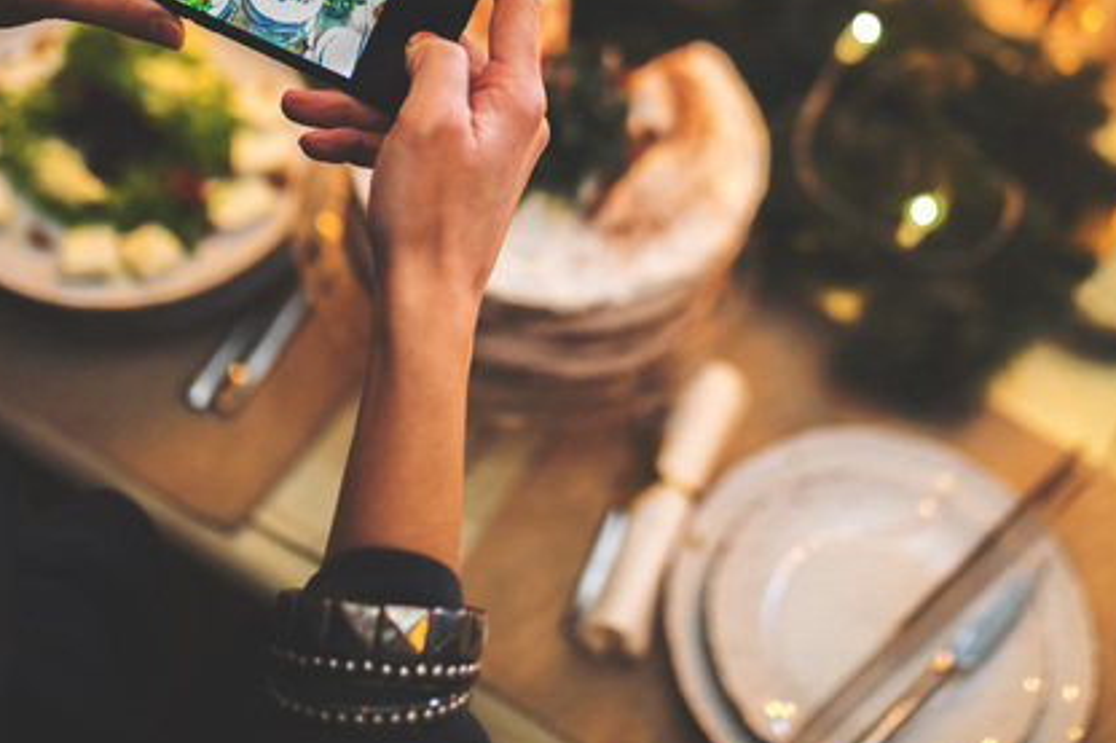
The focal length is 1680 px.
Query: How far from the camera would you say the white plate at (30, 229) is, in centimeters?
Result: ~110.9 centimeters
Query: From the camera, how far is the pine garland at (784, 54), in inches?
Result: ~50.0 inches
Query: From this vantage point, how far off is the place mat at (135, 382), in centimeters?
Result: ~109.9 centimeters
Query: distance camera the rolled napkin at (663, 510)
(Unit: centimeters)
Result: ~106.5 centimeters
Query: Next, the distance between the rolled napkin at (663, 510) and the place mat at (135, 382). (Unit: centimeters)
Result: ~35.5 centimeters
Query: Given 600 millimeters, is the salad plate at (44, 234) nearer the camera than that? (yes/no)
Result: No
